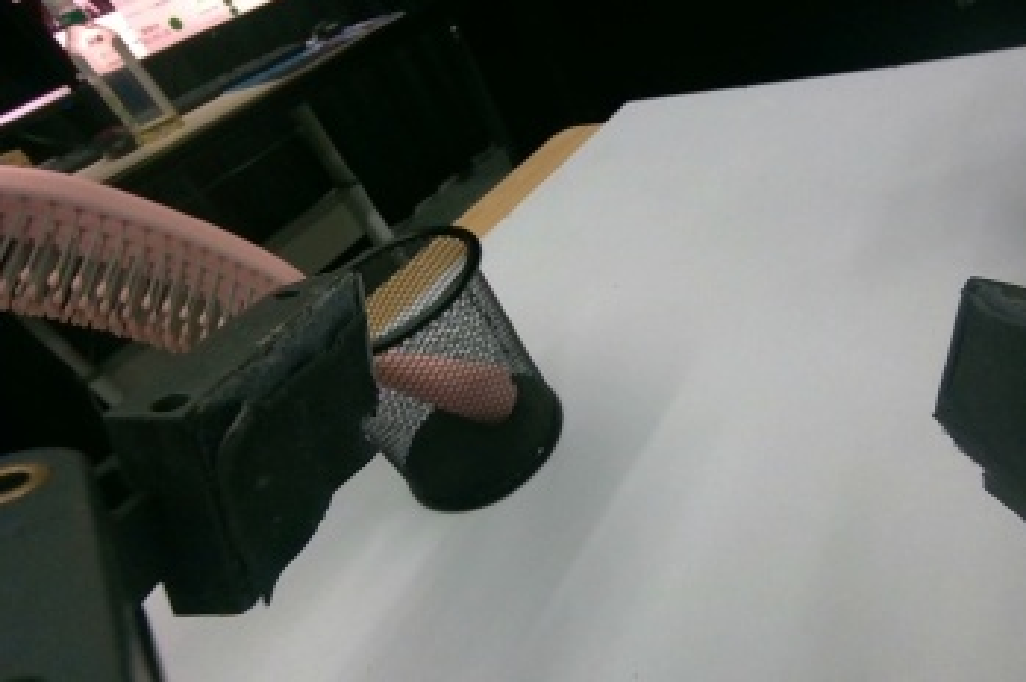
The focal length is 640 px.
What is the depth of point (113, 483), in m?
0.065
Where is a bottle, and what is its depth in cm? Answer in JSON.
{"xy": [110, 72], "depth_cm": 108.5}
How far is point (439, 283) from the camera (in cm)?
29.8
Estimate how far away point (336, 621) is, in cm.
26.5
